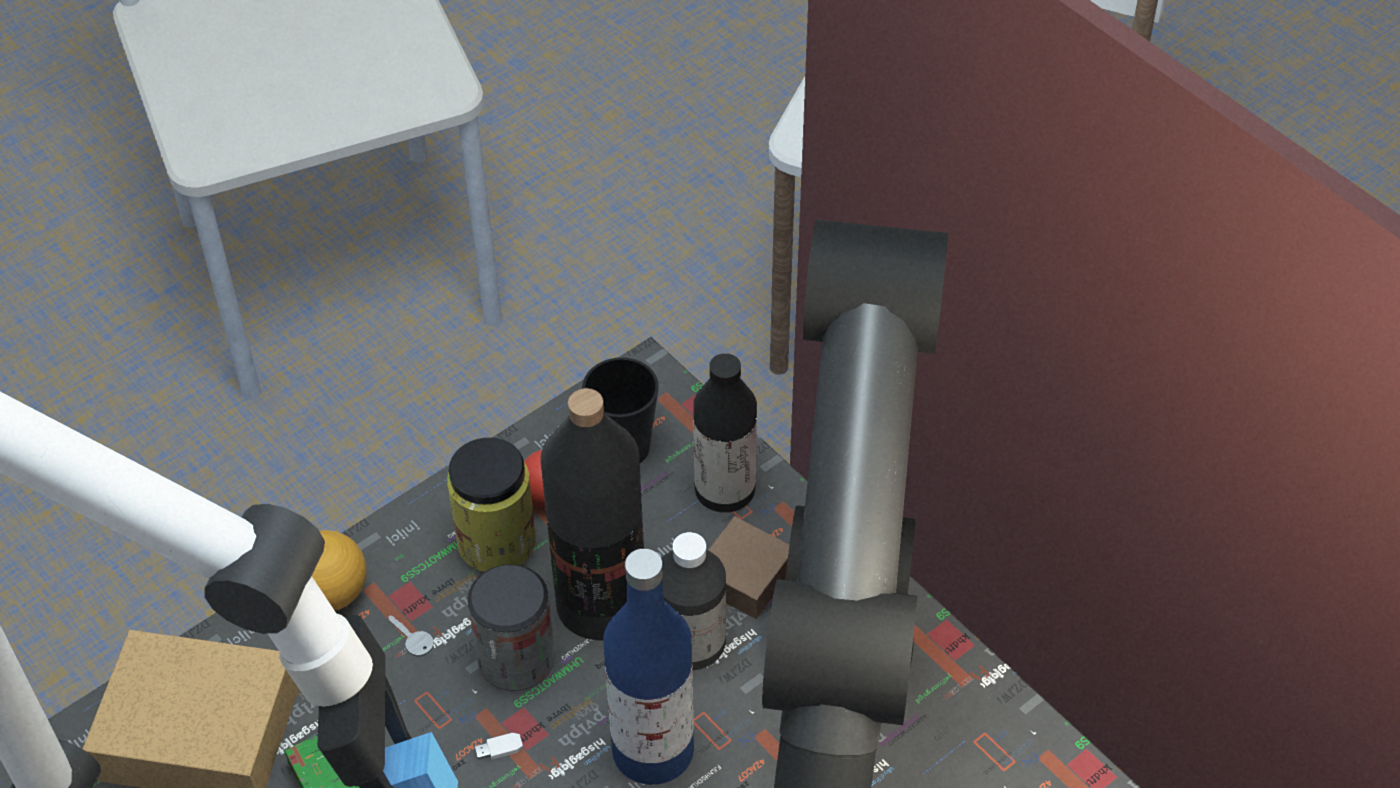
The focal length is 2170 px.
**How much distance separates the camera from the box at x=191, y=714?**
about 1.97 m

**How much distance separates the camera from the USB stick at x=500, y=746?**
about 2.00 m

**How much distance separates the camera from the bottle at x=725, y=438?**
about 2.08 m

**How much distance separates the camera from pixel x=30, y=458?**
about 1.35 m

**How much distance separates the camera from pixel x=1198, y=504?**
about 2.07 m

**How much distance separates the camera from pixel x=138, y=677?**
about 1.99 m

